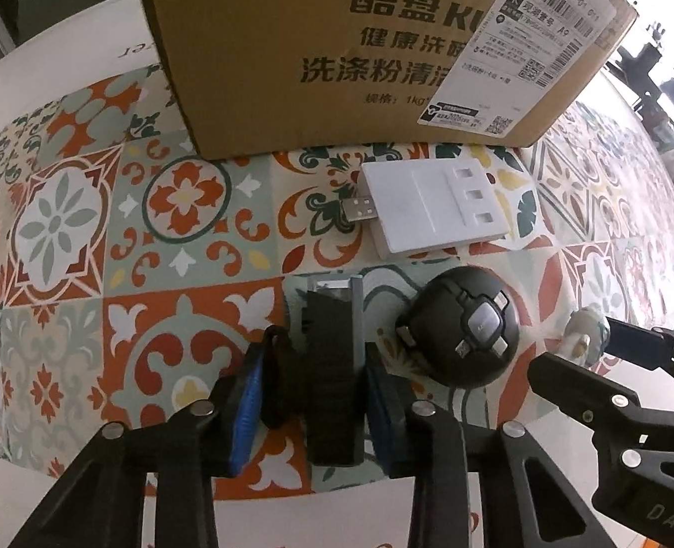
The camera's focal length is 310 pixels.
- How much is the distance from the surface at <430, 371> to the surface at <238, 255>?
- ~99mm.
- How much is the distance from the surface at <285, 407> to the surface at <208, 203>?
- ~104mm.
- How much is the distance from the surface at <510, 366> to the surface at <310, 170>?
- ~151mm.
